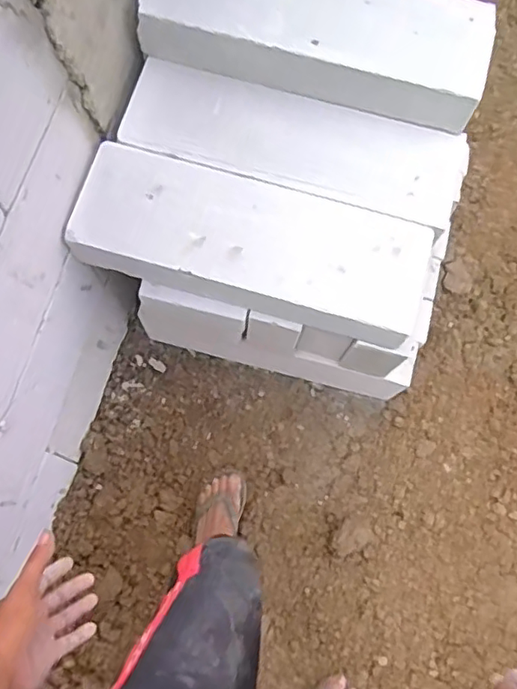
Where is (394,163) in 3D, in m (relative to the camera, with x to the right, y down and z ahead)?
(0.227, -0.303, 0.982)

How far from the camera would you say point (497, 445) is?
4.579ft

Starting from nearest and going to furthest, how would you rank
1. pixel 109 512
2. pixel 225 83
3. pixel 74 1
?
pixel 74 1 → pixel 225 83 → pixel 109 512

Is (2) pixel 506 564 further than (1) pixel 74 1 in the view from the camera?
Yes

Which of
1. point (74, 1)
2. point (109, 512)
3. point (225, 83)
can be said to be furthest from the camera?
point (109, 512)

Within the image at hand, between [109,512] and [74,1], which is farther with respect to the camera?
[109,512]

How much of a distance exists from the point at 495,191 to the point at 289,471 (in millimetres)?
888

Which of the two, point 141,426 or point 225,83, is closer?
point 225,83

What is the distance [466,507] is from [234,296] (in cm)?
76.2

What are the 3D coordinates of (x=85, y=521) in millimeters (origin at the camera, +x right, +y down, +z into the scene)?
(-352, 359, 1204)

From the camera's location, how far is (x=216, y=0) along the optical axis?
3.064ft

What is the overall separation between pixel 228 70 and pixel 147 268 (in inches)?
13.77

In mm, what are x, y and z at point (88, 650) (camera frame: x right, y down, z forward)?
(-333, 599, 1165)

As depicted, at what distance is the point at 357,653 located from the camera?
123.9 centimetres

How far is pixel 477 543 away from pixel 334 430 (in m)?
0.392

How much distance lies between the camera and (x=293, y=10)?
3.075 feet

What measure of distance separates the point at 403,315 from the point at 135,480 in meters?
0.682

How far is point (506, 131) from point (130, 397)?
1200 millimetres

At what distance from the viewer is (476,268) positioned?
1472 mm

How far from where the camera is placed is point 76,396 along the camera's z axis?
45.86 inches

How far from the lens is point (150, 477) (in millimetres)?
1272

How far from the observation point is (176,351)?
4.496ft

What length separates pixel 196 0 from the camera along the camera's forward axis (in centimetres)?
93.2
